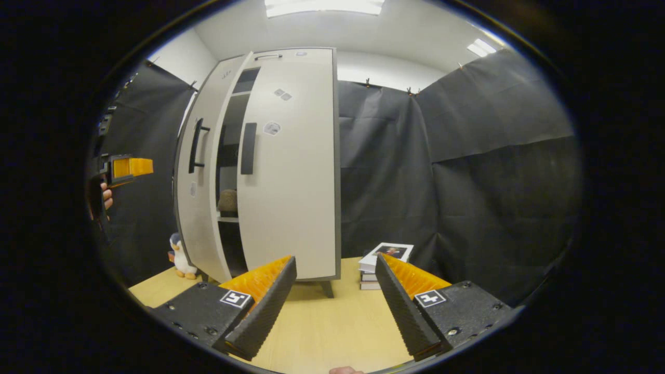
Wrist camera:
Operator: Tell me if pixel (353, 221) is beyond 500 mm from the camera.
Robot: yes
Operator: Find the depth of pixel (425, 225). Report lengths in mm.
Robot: 937 mm
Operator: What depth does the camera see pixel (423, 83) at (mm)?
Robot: 1052 mm
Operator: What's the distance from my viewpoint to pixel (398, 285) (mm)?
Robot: 83 mm
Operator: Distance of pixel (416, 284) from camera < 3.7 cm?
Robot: no
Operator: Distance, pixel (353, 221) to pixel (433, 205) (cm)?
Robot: 54 cm
